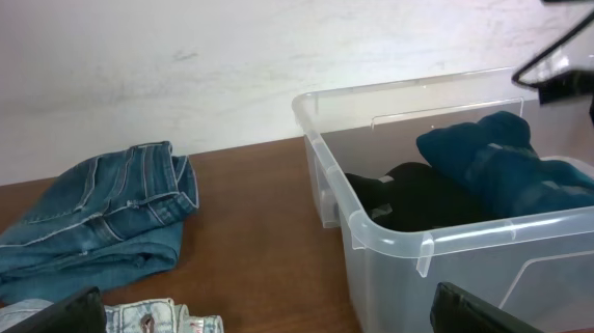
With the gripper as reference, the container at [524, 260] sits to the right.
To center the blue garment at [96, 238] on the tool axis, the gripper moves 18 cm left and 13 cm down.
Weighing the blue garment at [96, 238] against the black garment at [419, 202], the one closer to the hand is the black garment.
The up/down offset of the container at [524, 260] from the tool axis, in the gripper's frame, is 5 cm down.
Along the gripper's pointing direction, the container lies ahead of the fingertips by 8 cm.
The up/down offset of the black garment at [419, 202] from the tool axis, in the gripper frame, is 8 cm down.
